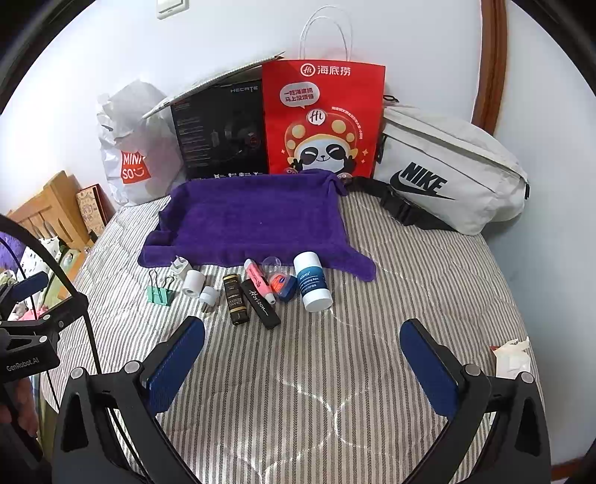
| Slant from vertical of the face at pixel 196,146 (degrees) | 0 |
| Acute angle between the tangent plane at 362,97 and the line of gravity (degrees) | 3 |
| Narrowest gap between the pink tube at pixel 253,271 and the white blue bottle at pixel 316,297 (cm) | 3.3 |
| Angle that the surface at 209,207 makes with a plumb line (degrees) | 88 |
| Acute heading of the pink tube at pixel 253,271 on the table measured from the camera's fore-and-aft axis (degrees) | 29 |
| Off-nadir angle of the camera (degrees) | 46 |
